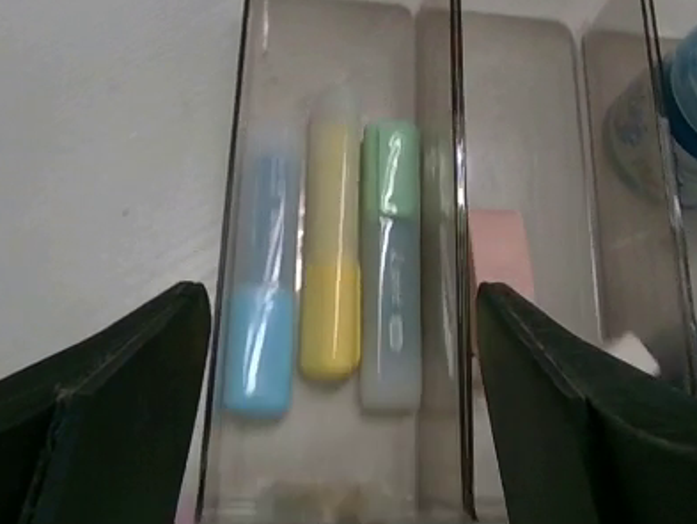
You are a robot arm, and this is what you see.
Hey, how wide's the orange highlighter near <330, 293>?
20 millimeters
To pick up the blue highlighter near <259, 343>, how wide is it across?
23 millimeters
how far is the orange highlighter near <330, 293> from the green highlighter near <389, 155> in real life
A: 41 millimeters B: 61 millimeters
B
